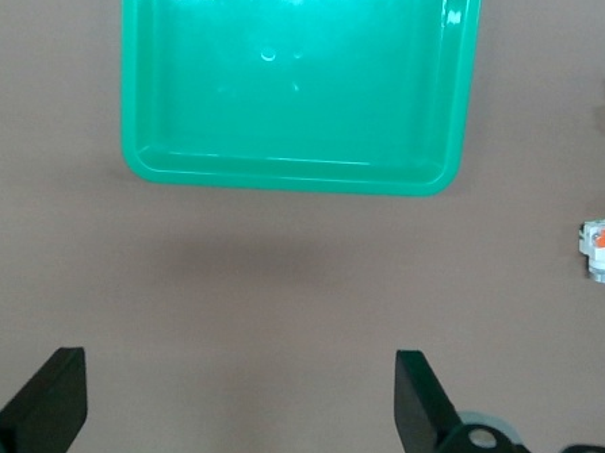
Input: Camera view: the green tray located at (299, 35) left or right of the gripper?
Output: Pretty sure it's right.
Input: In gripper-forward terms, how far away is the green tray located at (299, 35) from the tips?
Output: 36.4 centimetres along the approach axis.
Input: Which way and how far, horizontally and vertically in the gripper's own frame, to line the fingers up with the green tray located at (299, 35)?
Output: Move 3.4 centimetres to the right and 15.5 centimetres up.
